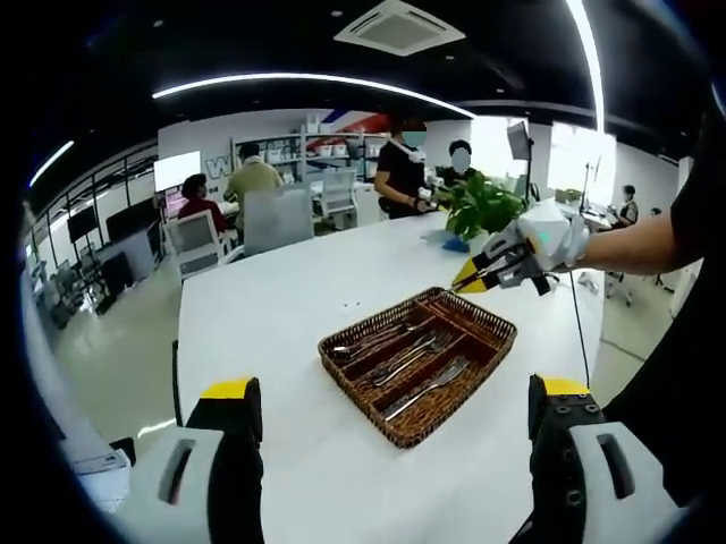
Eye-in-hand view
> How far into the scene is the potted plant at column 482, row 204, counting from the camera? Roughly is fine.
Maybe 77 cm.
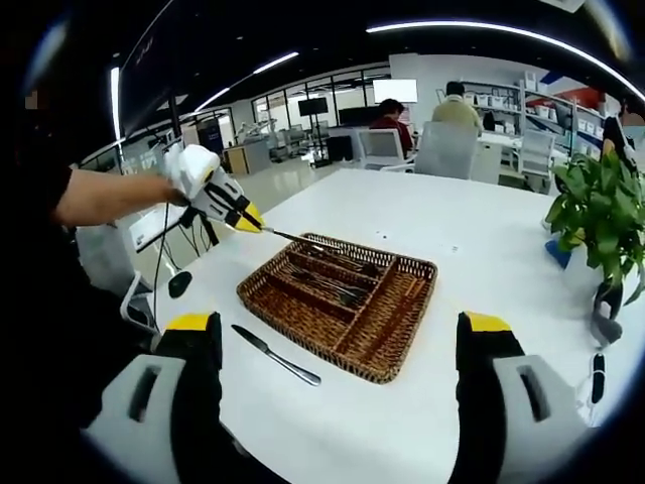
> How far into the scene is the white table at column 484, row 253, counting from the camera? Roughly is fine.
Maybe 46 cm.
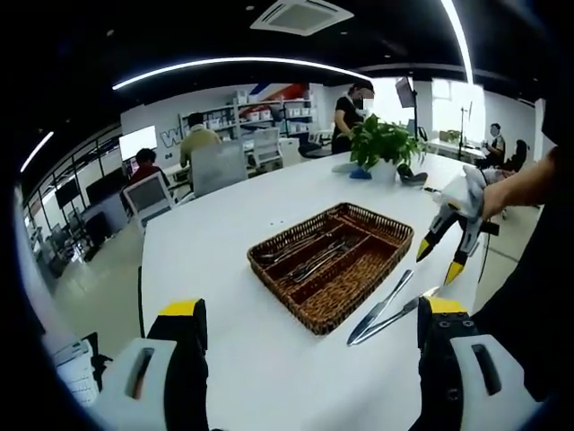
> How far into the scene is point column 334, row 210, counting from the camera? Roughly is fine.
Maybe 58 cm.
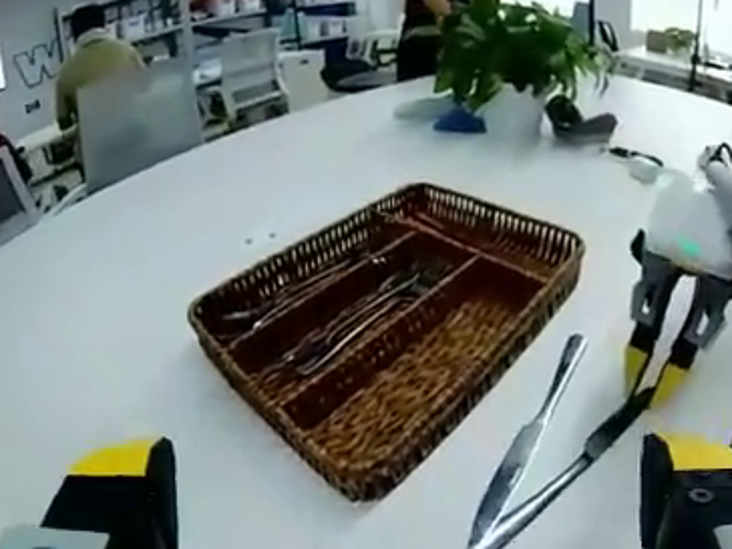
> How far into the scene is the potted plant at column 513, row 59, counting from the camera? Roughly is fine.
Maybe 69 cm.
